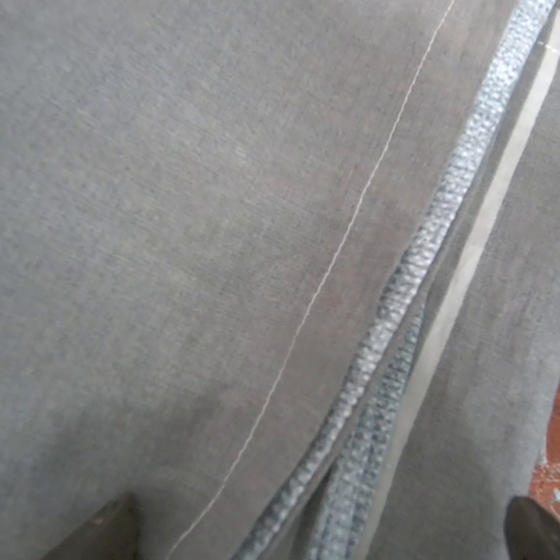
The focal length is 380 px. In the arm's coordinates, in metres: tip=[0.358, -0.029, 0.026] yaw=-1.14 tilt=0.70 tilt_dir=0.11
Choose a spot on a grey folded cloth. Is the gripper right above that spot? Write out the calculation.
Grey folded cloth: pixel (37, 226)
Where the gripper would land: (317, 517)
Gap right in the image ≈ -0.068 m
Gap up in the image ≈ 0.065 m
Image right, in the arm's axes = (cos(yaw), sin(yaw)) = (cos(-1.14), sin(-1.14)) = (0.418, -0.909)
Image up, in the arm's axes = (-sin(yaw), cos(yaw)) = (0.909, 0.418)
Move = gap right × image right + gap up × image up = -0.068 × (0.418, -0.909) + 0.065 × (0.909, 0.418) = (0.031, 0.089) m
Goal = tip + move = (0.358, -0.029) + (0.031, 0.089) = (0.389, 0.060) m
Distance to move = √(0.031² + 0.089²) = 0.094 m
Lined up (within 0.02 m)? 0.094 ≥ 0.02, so no
